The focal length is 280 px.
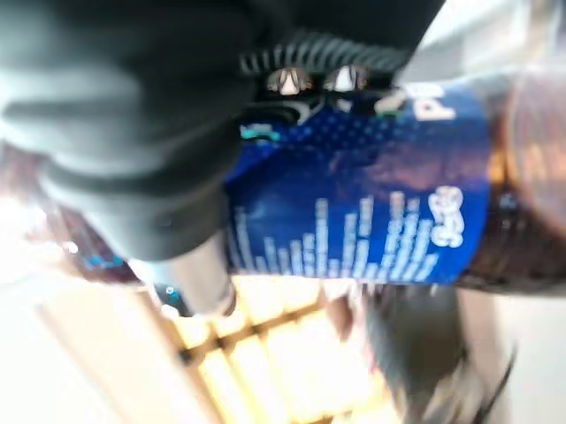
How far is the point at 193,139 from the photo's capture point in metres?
0.06

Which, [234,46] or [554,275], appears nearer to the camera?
[234,46]

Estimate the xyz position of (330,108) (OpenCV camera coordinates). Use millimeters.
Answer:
(18, -35, 83)

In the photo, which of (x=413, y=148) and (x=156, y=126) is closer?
(x=156, y=126)

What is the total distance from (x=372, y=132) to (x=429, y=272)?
56mm

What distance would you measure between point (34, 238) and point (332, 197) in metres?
0.10

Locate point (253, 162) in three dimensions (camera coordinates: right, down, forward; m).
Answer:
(-0.005, -0.019, 0.085)

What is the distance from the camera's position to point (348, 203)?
0.08m

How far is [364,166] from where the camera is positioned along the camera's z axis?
8.1 centimetres

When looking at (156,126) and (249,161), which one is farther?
(249,161)

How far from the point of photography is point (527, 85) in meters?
0.08

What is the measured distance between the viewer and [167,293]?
0.296 feet

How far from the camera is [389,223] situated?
0.282ft

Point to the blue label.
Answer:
[372,203]

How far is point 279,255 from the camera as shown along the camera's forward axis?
0.10 m

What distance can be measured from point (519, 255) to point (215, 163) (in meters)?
0.10

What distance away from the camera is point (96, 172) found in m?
0.06
